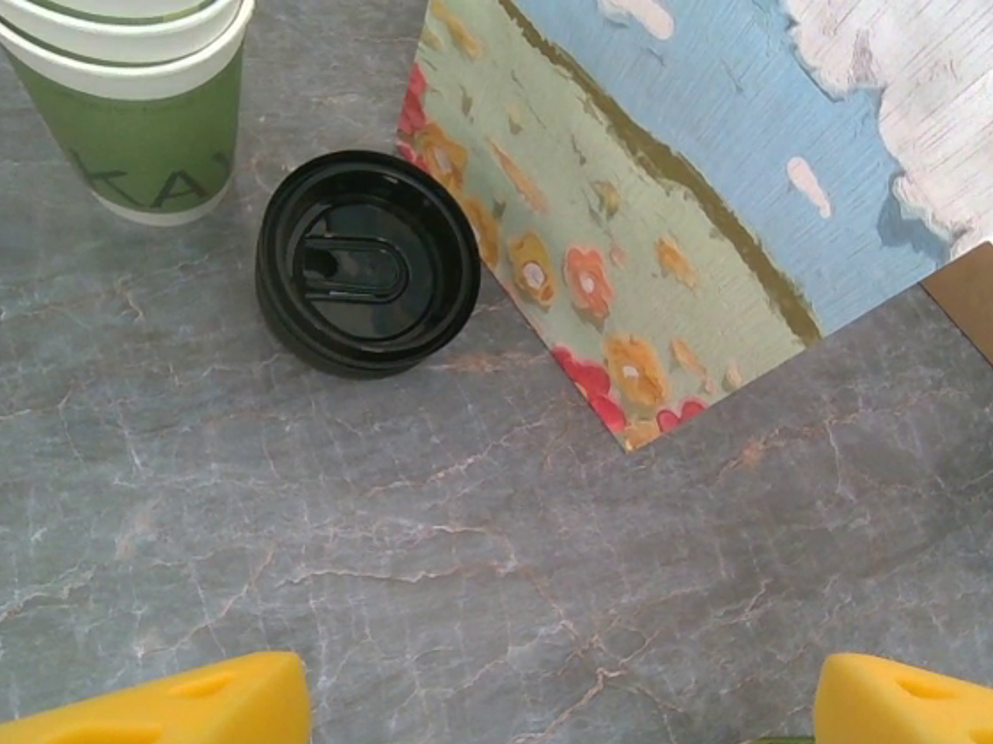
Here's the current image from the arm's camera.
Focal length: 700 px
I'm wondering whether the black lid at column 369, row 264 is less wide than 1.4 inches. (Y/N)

N

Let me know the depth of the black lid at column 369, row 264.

Estimated at 29.8 centimeters.

